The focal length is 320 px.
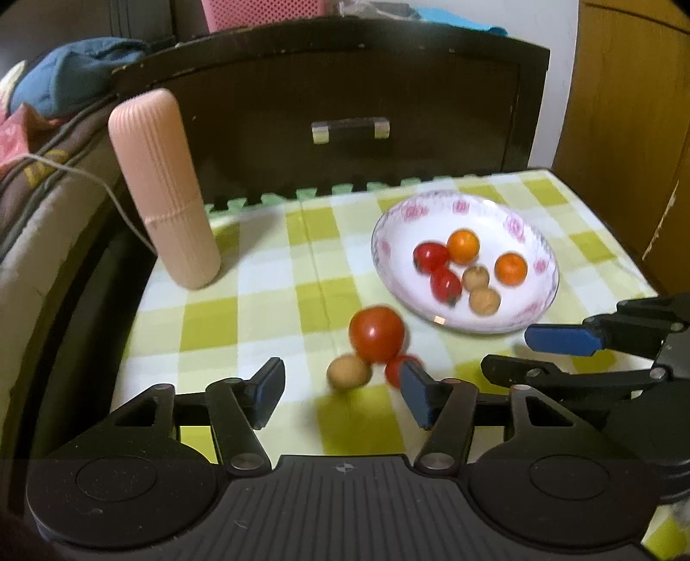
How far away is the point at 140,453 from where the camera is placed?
5.5cm

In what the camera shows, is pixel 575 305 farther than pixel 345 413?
Yes

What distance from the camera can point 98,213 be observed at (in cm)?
27.7

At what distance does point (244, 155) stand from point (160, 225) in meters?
0.17

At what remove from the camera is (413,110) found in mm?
343

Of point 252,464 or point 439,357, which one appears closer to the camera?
point 252,464

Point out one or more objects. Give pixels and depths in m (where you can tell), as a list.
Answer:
- small tomato (398, 369)
- worktop (268, 302): 0.291 m
- small brown fruit (348, 372): 0.221 m
- large tomato (376, 333): 0.225 m

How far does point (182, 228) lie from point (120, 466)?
0.768ft

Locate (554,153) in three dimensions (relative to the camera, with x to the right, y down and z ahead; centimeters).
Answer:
(67.9, -44.9, 81.3)

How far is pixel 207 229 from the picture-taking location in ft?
0.91

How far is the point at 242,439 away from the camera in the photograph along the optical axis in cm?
7.1

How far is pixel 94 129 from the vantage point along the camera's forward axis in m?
0.25

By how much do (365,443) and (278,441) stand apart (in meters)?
0.06

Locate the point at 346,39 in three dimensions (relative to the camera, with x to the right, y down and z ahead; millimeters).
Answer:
(2, -271, 269)

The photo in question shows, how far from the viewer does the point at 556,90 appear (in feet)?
2.16

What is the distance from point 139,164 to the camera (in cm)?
19.0

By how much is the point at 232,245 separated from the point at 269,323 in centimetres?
12.0

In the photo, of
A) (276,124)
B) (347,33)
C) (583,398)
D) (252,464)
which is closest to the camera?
(252,464)
